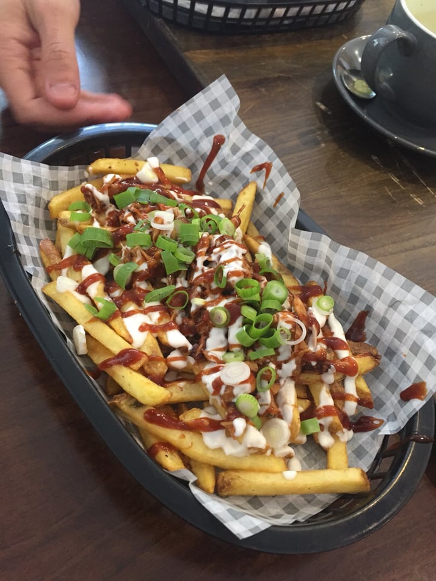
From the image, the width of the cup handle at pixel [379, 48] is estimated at 2.8 centimeters.
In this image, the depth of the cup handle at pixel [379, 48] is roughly 43.5 centimeters.
